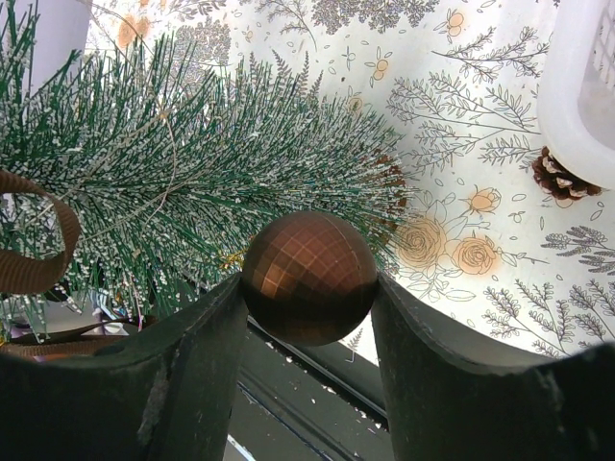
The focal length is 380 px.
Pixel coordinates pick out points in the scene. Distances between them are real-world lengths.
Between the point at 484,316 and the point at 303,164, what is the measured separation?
17.2 cm

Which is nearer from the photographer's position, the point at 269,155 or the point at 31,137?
the point at 31,137

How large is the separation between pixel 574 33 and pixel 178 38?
440mm

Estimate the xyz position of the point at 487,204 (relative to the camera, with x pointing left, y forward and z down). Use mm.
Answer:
(-123, 261, -21)

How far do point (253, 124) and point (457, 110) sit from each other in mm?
171

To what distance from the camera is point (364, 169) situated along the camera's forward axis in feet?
0.734

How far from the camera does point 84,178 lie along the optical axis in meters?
0.141

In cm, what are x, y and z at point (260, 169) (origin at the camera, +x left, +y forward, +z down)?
(2.4, 17.9, -3.1)

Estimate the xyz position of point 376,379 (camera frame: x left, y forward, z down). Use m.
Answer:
(-0.054, 0.311, 0.120)

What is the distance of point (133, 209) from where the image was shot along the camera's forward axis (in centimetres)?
15.3

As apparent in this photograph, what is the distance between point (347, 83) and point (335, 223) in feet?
0.739

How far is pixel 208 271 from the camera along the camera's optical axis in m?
0.184

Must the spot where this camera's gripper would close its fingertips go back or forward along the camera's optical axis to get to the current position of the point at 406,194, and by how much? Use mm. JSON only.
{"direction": "forward", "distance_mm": 135}

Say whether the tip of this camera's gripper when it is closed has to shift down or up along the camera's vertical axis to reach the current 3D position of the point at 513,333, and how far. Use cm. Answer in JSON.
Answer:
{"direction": "down", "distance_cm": 4.8}

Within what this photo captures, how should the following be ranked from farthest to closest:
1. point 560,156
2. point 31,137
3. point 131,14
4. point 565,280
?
point 131,14
point 565,280
point 560,156
point 31,137

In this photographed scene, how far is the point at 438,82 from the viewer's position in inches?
10.99

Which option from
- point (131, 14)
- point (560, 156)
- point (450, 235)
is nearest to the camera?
point (560, 156)

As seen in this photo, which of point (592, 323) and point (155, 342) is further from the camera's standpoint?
point (592, 323)

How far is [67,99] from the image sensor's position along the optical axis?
0.130m

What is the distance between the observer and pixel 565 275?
23.5 centimetres

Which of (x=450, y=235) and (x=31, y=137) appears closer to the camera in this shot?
(x=31, y=137)

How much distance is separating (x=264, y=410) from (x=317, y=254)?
1.000ft

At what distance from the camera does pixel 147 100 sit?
14.5 cm

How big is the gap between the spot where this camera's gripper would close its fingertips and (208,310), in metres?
0.054

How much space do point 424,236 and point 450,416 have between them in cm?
23.2

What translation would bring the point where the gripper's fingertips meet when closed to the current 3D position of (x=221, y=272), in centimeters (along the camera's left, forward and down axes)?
(4.3, 3.9, -0.1)

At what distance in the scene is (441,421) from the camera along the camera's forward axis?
6.9 centimetres
